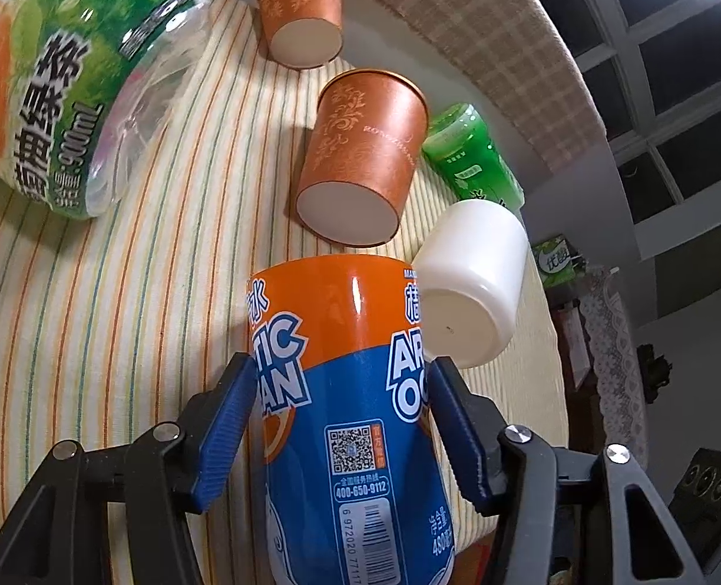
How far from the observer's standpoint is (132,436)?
0.098 meters

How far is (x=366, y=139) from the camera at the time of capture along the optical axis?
0.160 m

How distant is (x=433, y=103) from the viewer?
39.6 cm

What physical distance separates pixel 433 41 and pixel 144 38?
351 millimetres

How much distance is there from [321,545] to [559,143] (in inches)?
22.77

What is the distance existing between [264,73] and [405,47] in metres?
0.195

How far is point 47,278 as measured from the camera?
0.295 ft

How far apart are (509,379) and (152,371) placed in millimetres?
291

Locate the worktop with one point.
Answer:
(14, 339)

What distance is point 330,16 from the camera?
0.189m

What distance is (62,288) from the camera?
0.094 meters

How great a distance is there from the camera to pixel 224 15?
0.194 meters

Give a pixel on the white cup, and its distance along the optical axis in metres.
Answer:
[475, 286], 0.171 metres

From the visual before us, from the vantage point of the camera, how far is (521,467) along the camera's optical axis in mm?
70

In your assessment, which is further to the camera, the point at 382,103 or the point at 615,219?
the point at 615,219

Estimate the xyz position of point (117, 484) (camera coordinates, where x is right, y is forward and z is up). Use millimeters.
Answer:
(-55, 61, -46)

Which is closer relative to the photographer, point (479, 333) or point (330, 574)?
point (330, 574)

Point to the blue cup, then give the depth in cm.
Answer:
(347, 428), 9.4 cm

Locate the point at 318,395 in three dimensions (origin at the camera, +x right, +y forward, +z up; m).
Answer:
(-0.011, 0.097, -0.028)
